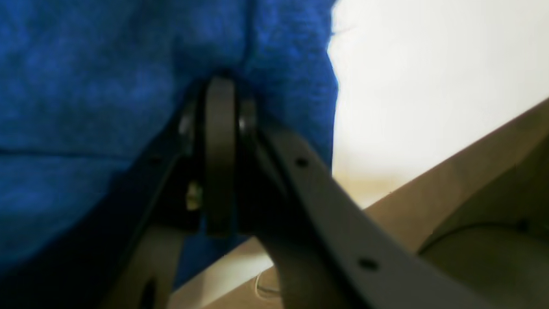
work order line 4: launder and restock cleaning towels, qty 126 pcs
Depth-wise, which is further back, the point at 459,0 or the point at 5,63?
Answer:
The point at 459,0.
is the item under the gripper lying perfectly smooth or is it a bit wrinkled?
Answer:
it's a bit wrinkled, with a few creases and soft folds.
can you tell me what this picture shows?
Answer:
a blurry close-up of a dark gripper over a blue piece of fabric, with a white surface and a brownish area off to the right.
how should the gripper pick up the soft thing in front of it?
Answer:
pinch a fold or an edge gently and lift slowly so it doesn't slip or snag.
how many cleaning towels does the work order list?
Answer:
126 pcs
